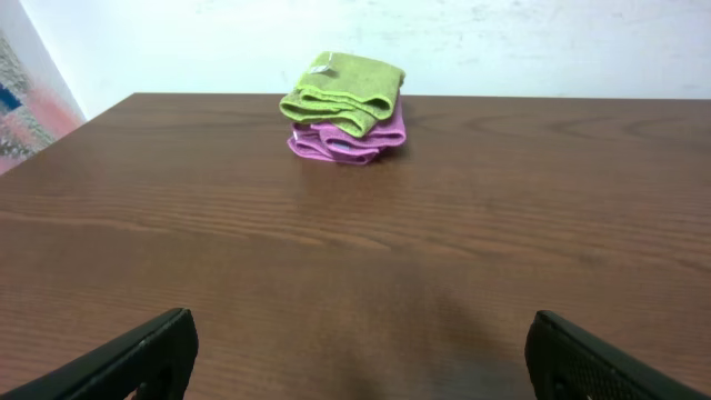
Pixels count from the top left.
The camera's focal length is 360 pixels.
(1) how should the end effector move to reach the lime-green cloth at pixel x=347, y=95, relative to itself
Solution: 1.2 centimetres to the left, 0.4 centimetres up, 32.8 centimetres forward
